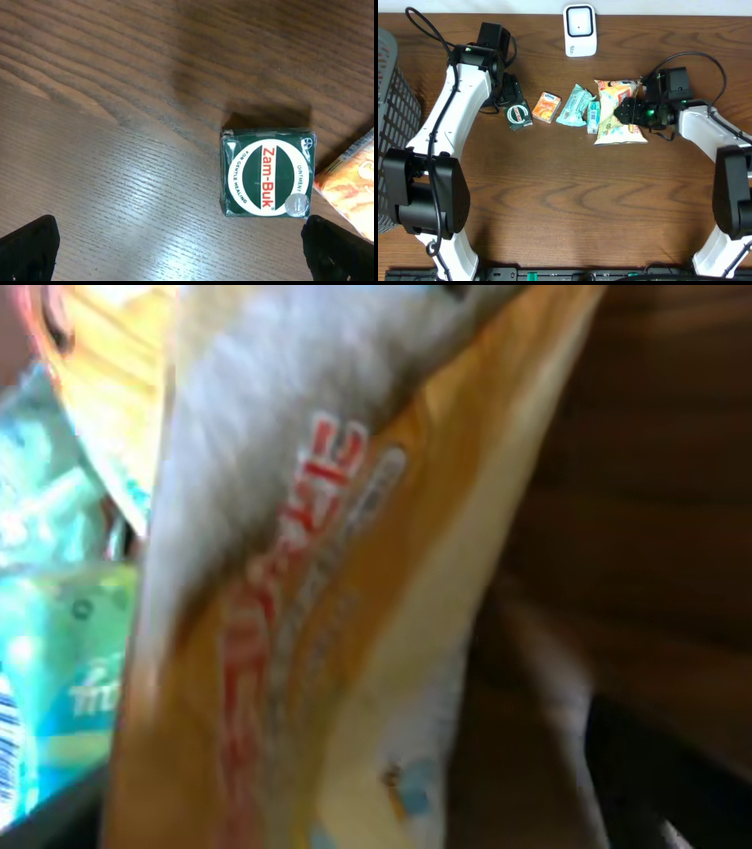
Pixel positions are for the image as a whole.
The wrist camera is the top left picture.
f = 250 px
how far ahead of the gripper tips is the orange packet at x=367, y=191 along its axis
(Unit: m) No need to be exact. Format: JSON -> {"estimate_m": 0.07}
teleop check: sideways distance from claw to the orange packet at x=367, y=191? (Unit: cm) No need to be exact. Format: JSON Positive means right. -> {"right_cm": 13}
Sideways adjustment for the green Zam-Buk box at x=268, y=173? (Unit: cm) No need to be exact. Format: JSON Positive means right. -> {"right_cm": 6}
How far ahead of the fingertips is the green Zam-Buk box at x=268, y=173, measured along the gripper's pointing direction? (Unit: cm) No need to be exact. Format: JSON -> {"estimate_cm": 8}
